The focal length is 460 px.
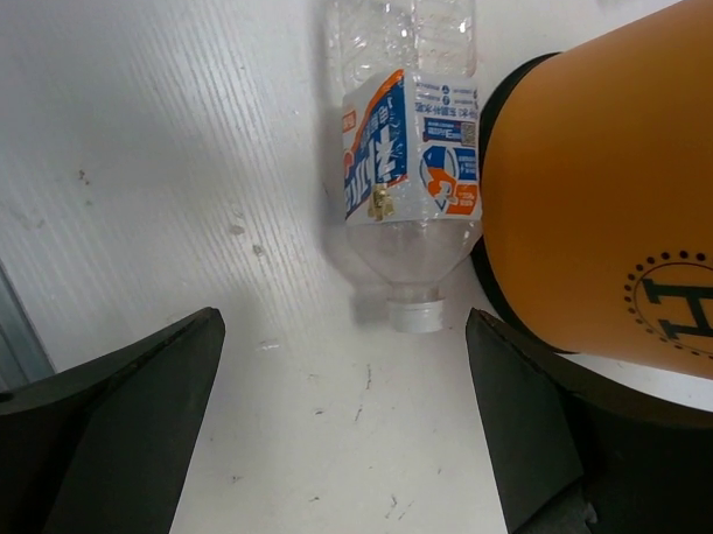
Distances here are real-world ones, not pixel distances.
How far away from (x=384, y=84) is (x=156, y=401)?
0.17 m

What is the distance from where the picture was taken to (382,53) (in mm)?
213

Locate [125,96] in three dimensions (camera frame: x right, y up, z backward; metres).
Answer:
(-0.108, 0.080, -0.213)

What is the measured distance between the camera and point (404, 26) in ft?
0.69

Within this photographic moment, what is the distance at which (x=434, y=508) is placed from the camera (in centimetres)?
30.1

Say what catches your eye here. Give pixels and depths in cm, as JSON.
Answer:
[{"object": "blue-labelled bottle", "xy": [405, 157], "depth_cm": 21.5}]

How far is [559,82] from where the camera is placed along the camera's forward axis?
0.27 meters

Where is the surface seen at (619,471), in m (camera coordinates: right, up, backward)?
(0.037, -0.029, -0.063)

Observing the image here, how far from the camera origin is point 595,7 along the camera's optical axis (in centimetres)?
35.7

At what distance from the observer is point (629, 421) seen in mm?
62

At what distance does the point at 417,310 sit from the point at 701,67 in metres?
0.16

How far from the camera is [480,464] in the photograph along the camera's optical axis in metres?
0.32

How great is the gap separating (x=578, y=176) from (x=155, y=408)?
0.22 m

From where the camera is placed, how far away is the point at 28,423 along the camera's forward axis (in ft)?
0.21

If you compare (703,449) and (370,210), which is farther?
(370,210)

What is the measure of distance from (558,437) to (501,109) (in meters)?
0.27

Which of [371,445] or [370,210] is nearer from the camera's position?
[370,210]
